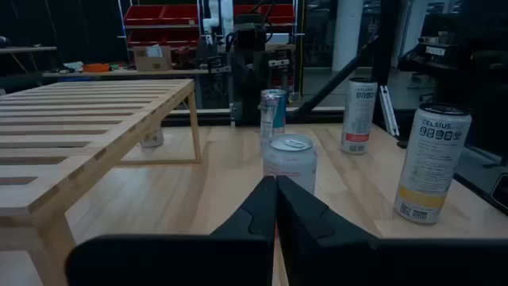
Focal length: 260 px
The left-right offset of the tall can near (441, 122) with respect to the end effector is 20.4 cm right.
To be level with the tall can near (441, 122), the gripper must still advance 18.9 cm.
Right now, the white can near (290, 156) is 17.8 cm from the gripper tips.
